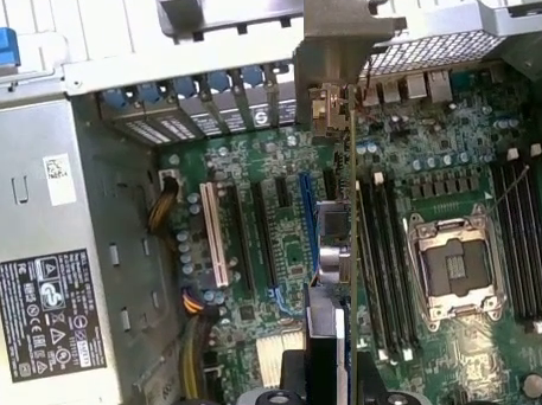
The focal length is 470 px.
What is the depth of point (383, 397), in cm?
12.2
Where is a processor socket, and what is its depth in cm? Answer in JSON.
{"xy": [453, 252], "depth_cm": 39.8}
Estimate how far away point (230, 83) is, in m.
0.279
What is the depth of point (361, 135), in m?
0.393
